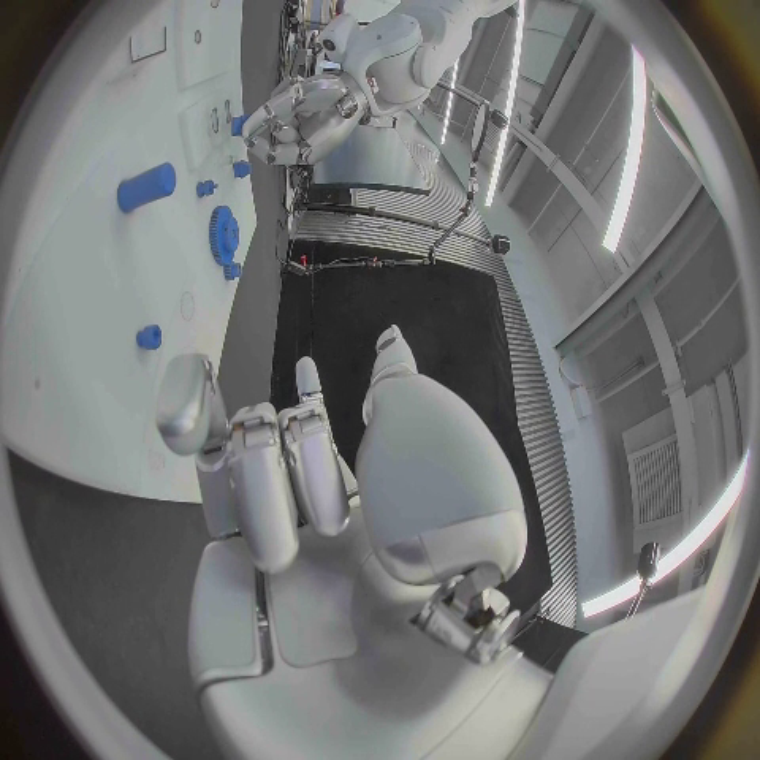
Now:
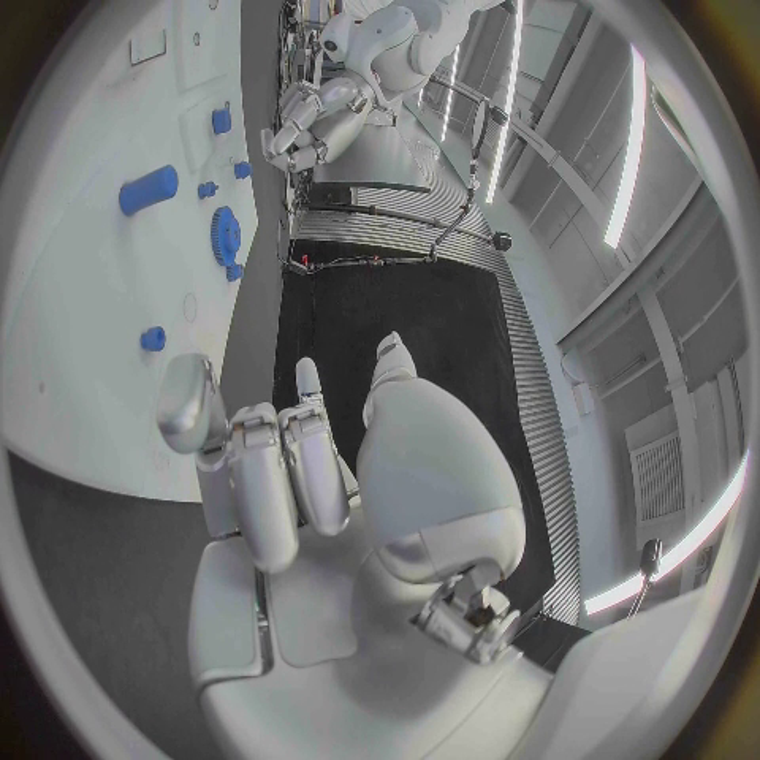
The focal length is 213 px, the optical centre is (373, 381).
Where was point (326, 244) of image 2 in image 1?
[325, 245]
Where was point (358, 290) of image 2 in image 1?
[357, 291]
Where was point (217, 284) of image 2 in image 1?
[215, 282]
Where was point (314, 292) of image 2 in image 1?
[312, 292]
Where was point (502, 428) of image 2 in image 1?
[501, 431]
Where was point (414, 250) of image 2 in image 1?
[412, 252]
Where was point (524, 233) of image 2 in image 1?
[523, 236]
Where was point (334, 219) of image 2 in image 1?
[333, 220]
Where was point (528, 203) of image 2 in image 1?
[527, 207]
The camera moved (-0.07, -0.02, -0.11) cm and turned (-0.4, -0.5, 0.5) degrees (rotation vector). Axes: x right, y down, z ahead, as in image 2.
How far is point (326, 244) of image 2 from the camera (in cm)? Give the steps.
Match in image 1: (325, 245)
Lens distortion: too large to triangulate
Depth: about 104.6 cm
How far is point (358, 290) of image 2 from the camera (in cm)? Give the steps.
Match in image 1: (357, 291)
Lens distortion: too large to triangulate
Depth: about 108.2 cm
